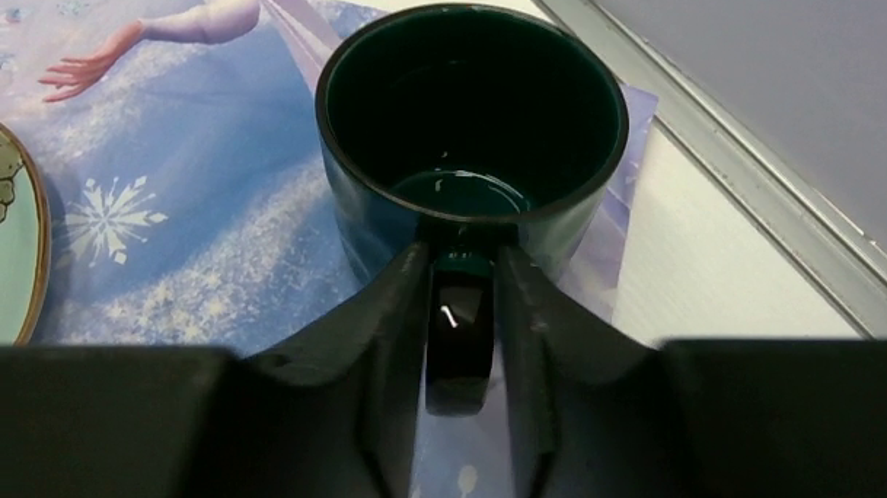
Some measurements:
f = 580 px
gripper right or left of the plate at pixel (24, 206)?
right

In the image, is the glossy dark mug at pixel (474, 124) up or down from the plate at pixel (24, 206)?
up

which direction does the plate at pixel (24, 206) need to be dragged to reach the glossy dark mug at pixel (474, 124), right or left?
right

